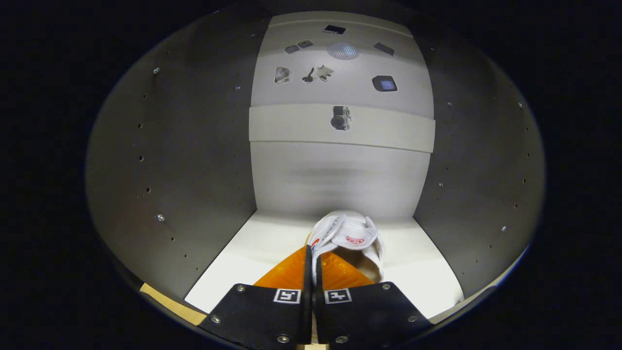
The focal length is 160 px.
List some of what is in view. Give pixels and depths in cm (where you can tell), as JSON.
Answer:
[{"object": "white cabinet floor", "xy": [252, 253], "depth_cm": 17.9}, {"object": "small white fabric shoe", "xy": [347, 238]}, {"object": "pale crossbar", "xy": [291, 124], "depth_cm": 23.4}]

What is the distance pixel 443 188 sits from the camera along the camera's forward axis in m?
0.19

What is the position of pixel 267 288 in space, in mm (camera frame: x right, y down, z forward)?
(-26, 67, 66)

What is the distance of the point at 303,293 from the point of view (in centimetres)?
6.5

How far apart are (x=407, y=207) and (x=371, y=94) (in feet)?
0.80

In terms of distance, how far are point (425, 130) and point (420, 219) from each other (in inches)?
7.45

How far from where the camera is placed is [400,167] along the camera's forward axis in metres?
0.24

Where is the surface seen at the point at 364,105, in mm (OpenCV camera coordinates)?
(77, -137, 217)

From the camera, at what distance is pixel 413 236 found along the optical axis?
0.718ft

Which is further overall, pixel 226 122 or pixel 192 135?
pixel 226 122

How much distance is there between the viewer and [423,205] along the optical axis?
0.24 m

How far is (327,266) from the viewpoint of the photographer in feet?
0.34

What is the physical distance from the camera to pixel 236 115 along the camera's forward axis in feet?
0.65

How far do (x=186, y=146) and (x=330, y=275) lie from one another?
18.1 centimetres

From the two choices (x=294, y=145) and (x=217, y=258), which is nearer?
(x=217, y=258)

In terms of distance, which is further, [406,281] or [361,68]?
[361,68]

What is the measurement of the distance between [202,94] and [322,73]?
18.8cm

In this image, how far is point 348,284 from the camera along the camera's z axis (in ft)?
0.25
